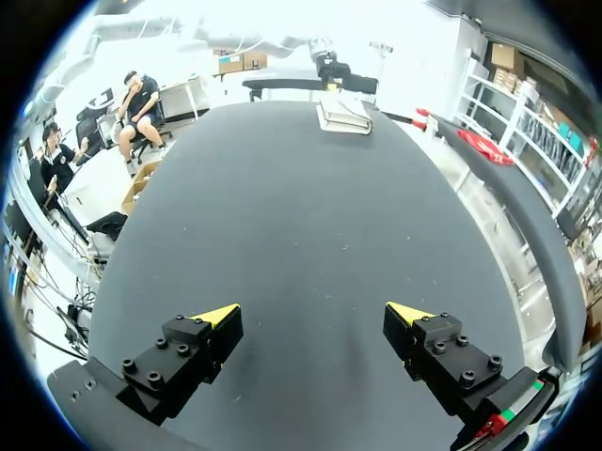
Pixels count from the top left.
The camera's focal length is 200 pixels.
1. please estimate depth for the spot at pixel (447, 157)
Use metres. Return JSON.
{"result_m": 2.344}
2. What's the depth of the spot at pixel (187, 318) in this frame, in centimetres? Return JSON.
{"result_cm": 7.3}
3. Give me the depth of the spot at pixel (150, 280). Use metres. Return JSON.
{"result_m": 0.188}
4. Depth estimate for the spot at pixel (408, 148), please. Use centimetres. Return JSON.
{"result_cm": 47.7}
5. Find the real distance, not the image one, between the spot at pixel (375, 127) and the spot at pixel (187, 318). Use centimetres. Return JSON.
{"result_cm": 66.0}
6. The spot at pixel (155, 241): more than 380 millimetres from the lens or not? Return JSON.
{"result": false}
